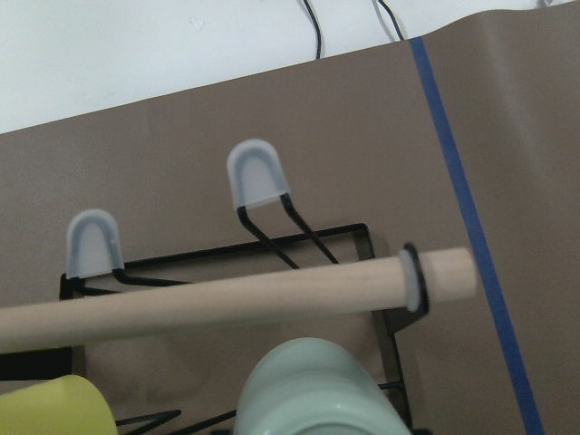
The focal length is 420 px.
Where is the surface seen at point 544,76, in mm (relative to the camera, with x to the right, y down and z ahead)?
(196, -110, 324)

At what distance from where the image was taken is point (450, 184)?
0.311 metres

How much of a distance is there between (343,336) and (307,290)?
7.10 inches

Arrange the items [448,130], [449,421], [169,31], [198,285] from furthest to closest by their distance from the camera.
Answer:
[169,31], [448,130], [449,421], [198,285]

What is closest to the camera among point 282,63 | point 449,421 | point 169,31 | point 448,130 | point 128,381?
point 449,421

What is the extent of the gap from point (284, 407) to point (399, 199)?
0.215 m

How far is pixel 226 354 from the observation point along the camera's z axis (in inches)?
11.75

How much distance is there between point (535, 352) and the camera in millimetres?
269

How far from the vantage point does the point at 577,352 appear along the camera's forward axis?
0.266 m

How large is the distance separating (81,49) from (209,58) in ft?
0.577

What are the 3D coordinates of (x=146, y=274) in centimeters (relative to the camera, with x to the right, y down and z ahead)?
(-11.2, 4.3, 32.8)

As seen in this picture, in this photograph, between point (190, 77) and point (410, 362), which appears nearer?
point (410, 362)

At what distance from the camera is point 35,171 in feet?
1.211

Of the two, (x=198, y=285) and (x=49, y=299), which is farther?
(x=49, y=299)

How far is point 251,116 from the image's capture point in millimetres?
354

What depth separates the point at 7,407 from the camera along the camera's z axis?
0.176 m

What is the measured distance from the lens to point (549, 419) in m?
0.257

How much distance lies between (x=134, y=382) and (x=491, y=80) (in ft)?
1.160

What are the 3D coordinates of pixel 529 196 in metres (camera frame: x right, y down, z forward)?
(0.171, -0.016, 0.299)

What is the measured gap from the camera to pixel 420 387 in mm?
274

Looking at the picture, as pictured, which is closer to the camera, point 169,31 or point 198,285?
point 198,285

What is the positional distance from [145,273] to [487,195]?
26.3cm

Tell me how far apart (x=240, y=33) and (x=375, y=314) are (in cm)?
38.0
